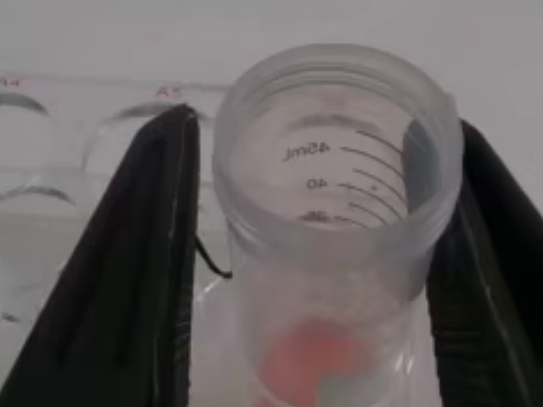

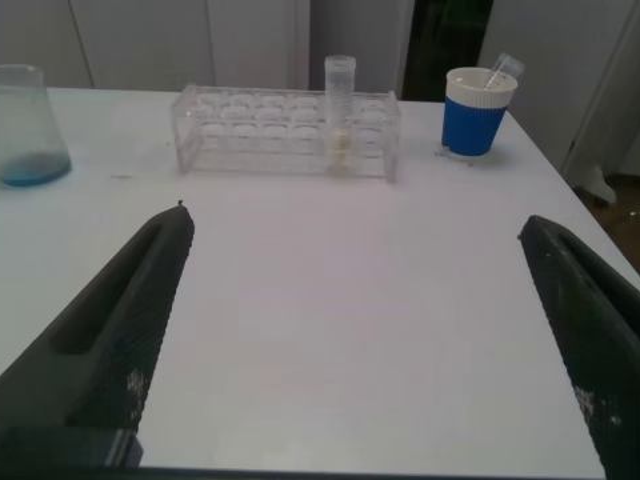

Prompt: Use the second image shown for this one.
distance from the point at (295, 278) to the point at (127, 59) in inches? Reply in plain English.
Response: It's about 51.1 inches.

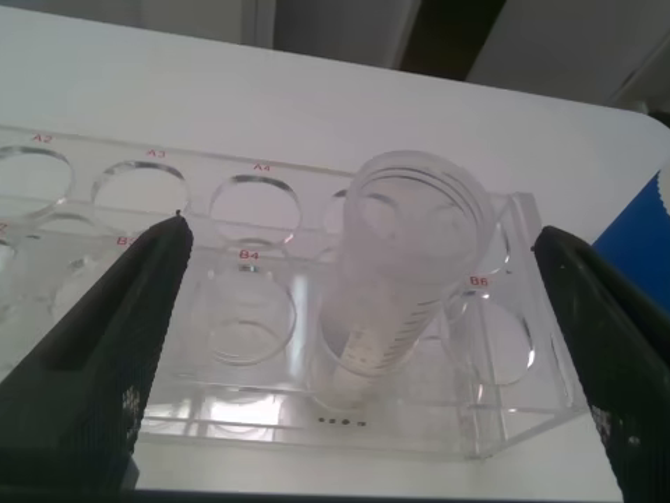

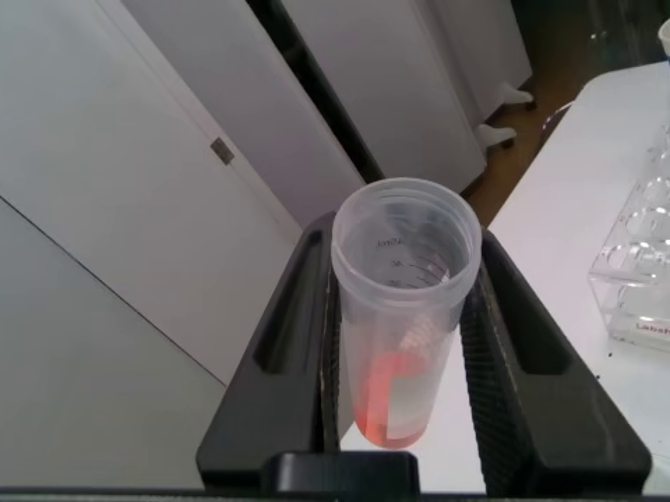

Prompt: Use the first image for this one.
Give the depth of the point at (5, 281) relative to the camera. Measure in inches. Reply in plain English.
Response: 8.1 inches, roughly.

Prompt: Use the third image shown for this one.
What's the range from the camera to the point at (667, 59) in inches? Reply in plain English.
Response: 48.5 inches from the camera.

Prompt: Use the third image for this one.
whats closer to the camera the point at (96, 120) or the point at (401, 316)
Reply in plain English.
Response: Going with the point at (401, 316).

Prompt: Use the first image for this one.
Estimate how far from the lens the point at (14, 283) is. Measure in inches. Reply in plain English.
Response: Roughly 8.1 inches.

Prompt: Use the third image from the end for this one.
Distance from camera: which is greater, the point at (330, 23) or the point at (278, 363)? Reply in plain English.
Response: The point at (330, 23) lies farther out.

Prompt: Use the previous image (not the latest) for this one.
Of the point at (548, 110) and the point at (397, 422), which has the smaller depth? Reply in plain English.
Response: The point at (397, 422).

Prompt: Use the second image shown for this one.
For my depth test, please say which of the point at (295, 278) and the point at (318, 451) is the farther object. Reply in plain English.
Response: It would be the point at (295, 278).

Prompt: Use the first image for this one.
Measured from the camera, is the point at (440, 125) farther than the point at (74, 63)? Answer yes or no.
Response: no

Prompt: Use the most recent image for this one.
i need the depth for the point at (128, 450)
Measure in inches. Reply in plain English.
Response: Estimated at 39.9 inches.

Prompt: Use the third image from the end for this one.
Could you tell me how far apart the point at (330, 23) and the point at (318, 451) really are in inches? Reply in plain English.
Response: About 48.6 inches, straight-line.

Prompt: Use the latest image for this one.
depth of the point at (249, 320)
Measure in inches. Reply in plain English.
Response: 39.8 inches.

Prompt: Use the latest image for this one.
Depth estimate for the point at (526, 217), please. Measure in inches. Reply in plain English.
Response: Estimated at 19.5 inches.

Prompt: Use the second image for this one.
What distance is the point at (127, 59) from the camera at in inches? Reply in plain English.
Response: 53.3 inches from the camera.

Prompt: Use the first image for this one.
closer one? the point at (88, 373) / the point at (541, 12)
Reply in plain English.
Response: The point at (88, 373), by the look of it.

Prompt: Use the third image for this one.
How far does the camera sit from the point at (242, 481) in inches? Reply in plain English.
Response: 6.3 inches.

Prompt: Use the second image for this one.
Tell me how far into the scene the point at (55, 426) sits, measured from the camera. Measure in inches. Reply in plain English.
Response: 2.5 inches from the camera.

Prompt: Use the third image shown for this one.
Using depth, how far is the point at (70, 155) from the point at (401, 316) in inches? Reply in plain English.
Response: About 4.5 inches, straight-line.

